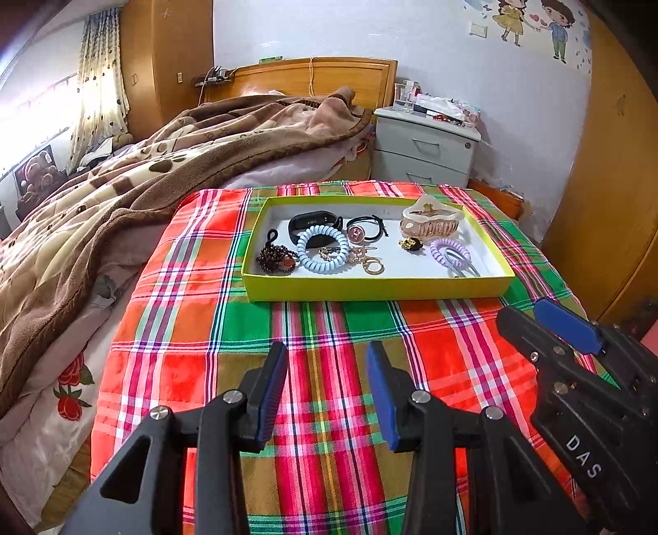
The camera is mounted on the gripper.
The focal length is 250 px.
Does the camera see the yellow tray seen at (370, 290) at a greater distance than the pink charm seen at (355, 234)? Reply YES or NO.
NO
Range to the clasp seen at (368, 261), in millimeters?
268mm
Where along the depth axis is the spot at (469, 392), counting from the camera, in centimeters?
16.8cm
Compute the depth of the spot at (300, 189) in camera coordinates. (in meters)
0.392m
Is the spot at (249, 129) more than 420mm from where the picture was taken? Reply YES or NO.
YES
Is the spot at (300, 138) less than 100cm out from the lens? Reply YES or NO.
YES
